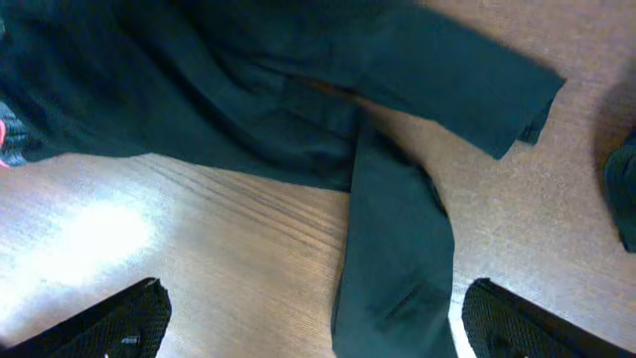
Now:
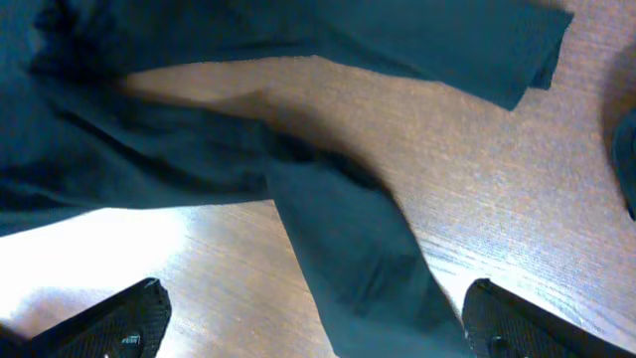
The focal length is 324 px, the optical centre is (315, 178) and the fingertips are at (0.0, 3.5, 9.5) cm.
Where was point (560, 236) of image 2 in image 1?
[557, 265]
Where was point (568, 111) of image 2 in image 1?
[561, 144]
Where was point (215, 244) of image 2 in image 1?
[215, 265]
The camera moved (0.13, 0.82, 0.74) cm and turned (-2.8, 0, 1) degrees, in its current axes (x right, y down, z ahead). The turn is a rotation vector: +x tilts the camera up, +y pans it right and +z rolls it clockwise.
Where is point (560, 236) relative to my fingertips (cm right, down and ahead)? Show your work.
In image 1: (557, 265)
Lens distortion: small
With the camera's turn undone = (557, 265) rotated by (2.8, 0, -1) degrees = (556, 244)
Parallax in y = 244 - 236 = 8 px, too small to triangulate
Estimated depth ≈ 25.3 cm
Right of the camera ≈ 19.5 cm
Down from the camera ≈ 4.6 cm
Offset = (right, down, depth) - fingertips = (19.5, 4.6, 25.3) - (0.0, 3.5, 9.5) = (19.5, 1.1, 15.8) cm
Between the fingers? no
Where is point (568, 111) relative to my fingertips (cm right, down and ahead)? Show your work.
In image 1: (561, 144)
Lens distortion: small
With the camera's turn undone = (561, 144) rotated by (2.8, 0, -1) degrees = (562, 124)
Parallax in y = 124 - 111 = 13 px
Pixels from centre = 124 - 178 = -54 px
Depth = (focal length × move down - pixels from centre × move ahead) / parallax = (324 × 0.82 - (-54) × 0.74) / 13 = (265.68 - (-39.96)) / 13 = 305.64 / 13 = 23.5 cm
Right of the camera ≈ 18.7 cm
Down from the camera ≈ -4.9 cm
Offset = (right, down, depth) - fingertips = (18.7, -4.9, 23.5) - (0.0, 3.5, 9.5) = (18.7, -8.4, 14.0) cm
Between the fingers? no
